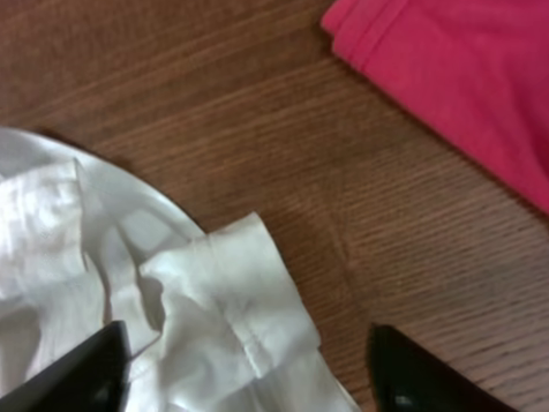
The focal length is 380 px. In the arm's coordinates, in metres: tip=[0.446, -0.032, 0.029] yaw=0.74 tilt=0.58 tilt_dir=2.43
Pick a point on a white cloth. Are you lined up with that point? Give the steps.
White cloth: at (51, 251)
Spot straight below the gripper: (264, 319)
Offset right in the image ≈ -0.075 m
Offset up in the image ≈ 0.023 m
Image right, in the arm's axes = (cos(yaw), sin(yaw)) = (cos(0.74), sin(0.74)) = (0.738, 0.674)
Image up, in the arm's axes = (-sin(yaw), cos(yaw)) = (-0.674, 0.738)
Move = offset right × image right + offset up × image up = -0.075 × (0.738, 0.674) + 0.023 × (-0.674, 0.738) = (-0.071, -0.034) m
Target = tip + move = (0.446, -0.032) + (-0.071, -0.034) = (0.375, -0.066) m
Length of the move = √((-0.071)² + (-0.034)²) = 0.079 m
Lined up (within 0.02 m)? 0.079 ≥ 0.02, so no
